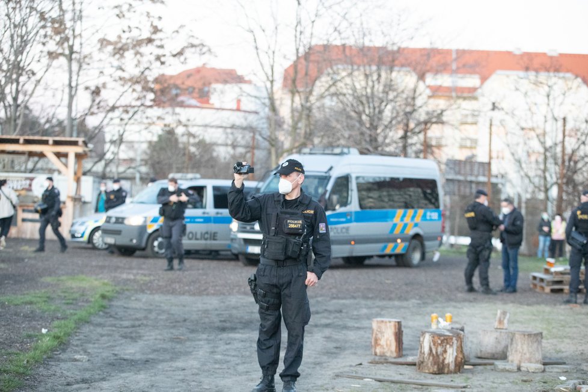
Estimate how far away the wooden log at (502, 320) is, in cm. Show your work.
Edge pixels: (501, 309), (501, 329)
Actual span ≈ 23.2 cm
Span in pixels = 329 − 309 = 20 px
Focal length ≈ 780 px
Depth = focal length × actual span / span in pixels = 780 × 23.2 / 20 = 904.8 cm
